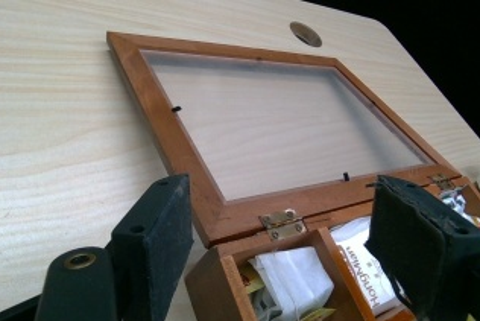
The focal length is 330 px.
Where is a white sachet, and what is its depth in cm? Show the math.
Location: (298, 283)
Opposite edges: (287, 250), (300, 318)
Apparent span = √((300 - 287)² + (318 - 250)²) = 69 px
Real span ≈ 3.5 cm
Depth = focal length × real span / apparent span = 330 × 3.5 / 69 = 16.7 cm
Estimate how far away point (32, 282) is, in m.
0.153
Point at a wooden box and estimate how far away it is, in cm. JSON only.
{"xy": [283, 136], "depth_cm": 29.3}
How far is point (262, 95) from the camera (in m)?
0.310
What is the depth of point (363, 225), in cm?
21.7
